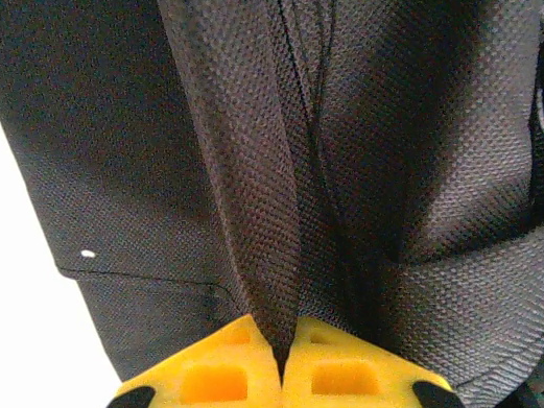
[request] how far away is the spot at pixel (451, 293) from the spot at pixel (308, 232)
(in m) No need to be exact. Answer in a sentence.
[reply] The real-world distance between the spot at pixel (308, 232) and the spot at pixel (451, 293) is approximately 0.03 m.
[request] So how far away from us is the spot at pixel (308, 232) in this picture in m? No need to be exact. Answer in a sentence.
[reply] Measured from the camera, the spot at pixel (308, 232) is 0.09 m away.
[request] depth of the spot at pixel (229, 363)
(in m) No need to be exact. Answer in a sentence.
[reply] From where the picture was taken, the spot at pixel (229, 363) is about 0.07 m away.
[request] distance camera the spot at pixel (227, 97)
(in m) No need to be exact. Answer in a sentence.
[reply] Measured from the camera, the spot at pixel (227, 97) is 0.06 m away.
